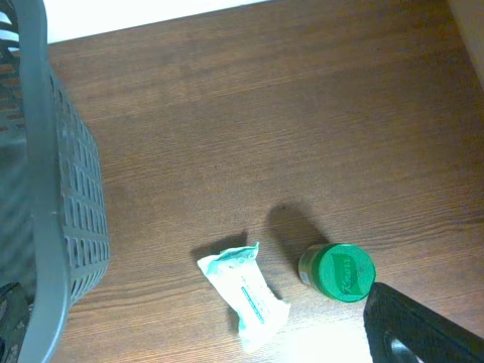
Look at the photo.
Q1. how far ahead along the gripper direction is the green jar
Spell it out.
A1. twenty-two centimetres

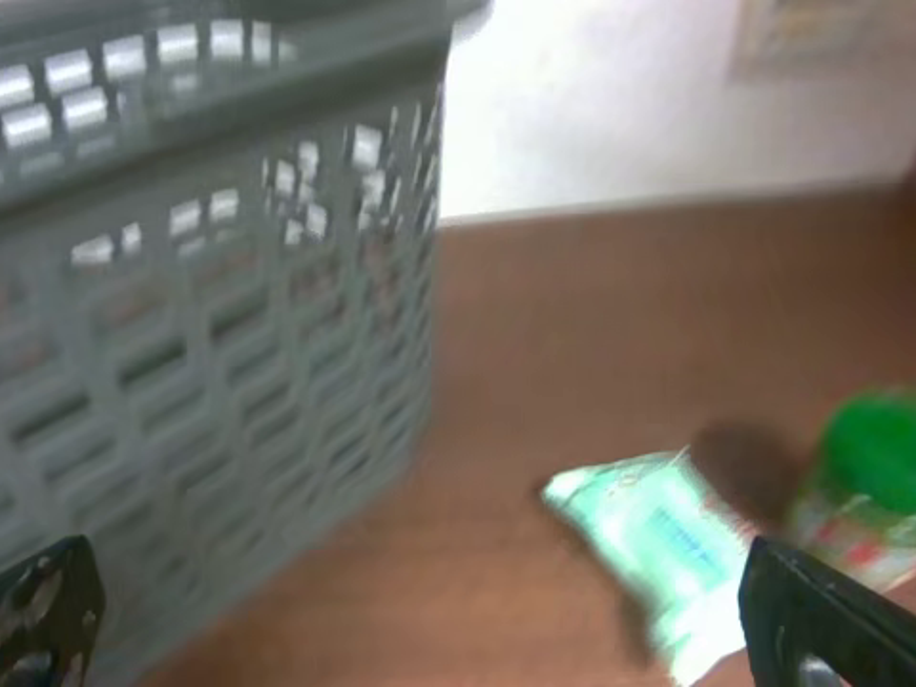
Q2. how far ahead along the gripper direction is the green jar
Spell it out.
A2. sixteen centimetres

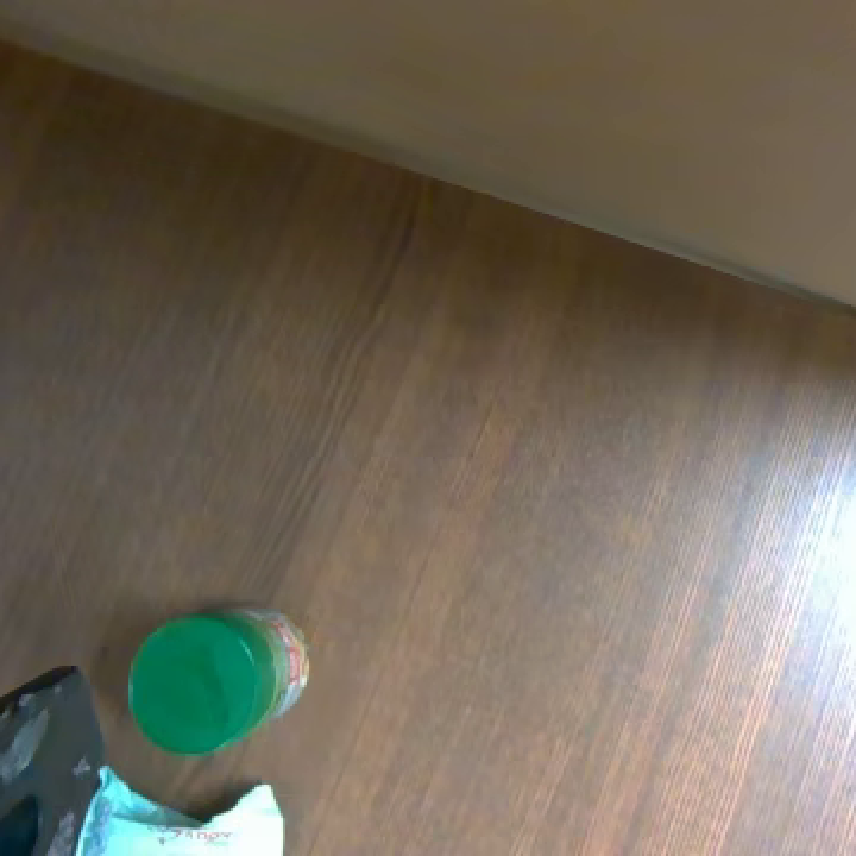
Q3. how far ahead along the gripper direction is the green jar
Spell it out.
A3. twenty-two centimetres

